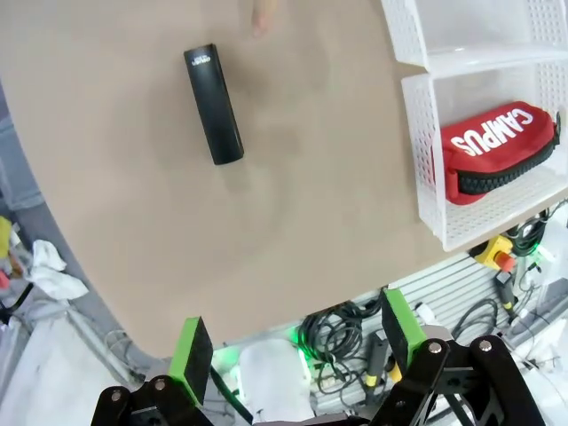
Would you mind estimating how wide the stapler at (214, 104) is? 2.9 centimeters
